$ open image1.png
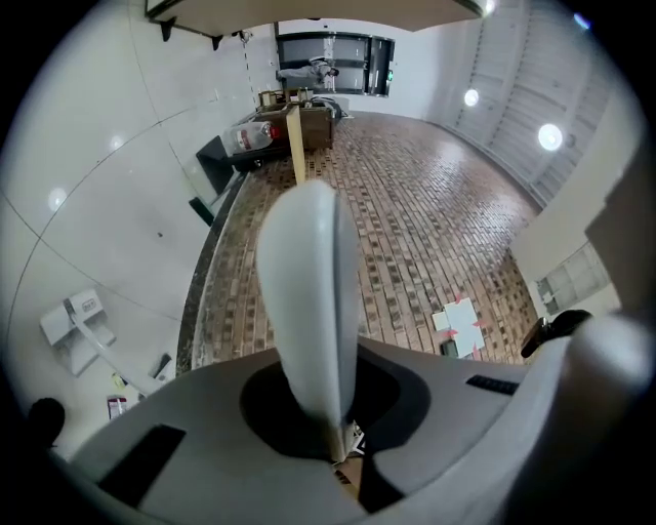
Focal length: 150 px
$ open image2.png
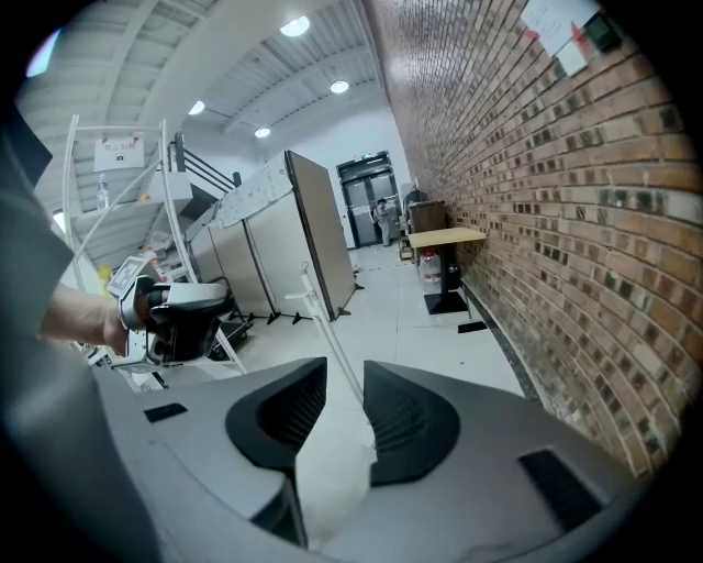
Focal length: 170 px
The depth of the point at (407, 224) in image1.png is 0.997 m.
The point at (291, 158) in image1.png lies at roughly 1.542 m from the camera.
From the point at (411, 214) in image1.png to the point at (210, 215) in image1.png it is 1.488 m.
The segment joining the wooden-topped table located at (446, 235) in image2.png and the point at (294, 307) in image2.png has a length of 1.795 m.
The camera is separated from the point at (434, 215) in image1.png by 1.051 m.
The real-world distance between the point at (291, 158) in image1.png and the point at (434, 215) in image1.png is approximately 1.557 m.
